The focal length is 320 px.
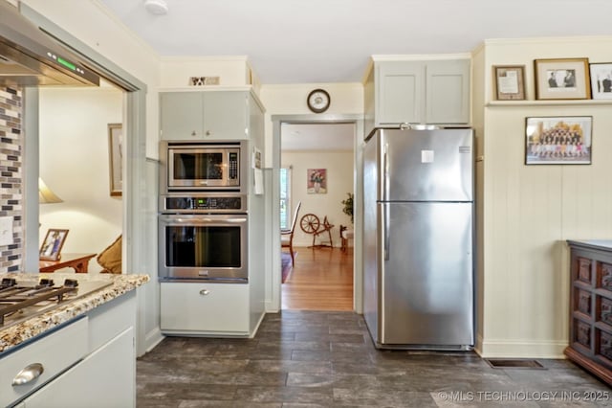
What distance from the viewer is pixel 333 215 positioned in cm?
816

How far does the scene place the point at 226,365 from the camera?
89.4 inches

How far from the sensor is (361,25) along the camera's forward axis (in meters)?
2.22

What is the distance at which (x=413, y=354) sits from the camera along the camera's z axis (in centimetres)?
244

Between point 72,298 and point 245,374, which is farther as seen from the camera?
point 245,374

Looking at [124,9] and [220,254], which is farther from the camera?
[220,254]

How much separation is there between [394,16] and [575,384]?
2674 mm

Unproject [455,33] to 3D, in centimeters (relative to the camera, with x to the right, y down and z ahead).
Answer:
(109, -124, 231)

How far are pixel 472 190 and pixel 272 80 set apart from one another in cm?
216

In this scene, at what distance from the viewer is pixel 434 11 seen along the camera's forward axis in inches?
80.7

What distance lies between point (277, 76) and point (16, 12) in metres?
2.32

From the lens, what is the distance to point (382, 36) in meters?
2.37

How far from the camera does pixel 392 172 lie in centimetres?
239

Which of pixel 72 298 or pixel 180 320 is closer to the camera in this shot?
pixel 72 298

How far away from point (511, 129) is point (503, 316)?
4.68 ft

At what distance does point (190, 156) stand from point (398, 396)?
2.28 meters

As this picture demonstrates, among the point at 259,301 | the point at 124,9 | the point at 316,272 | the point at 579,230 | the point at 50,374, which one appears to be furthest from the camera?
the point at 316,272

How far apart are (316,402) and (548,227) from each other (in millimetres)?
2105

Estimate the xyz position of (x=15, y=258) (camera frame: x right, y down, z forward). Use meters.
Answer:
(-1.30, 0.24, 1.42)

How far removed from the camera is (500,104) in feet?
7.77

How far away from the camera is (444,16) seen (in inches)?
83.2

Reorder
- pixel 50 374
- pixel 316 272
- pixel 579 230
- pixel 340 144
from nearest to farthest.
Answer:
pixel 50 374, pixel 579 230, pixel 316 272, pixel 340 144

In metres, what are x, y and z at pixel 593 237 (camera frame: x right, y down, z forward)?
(2.14, 0.25, 2.36)
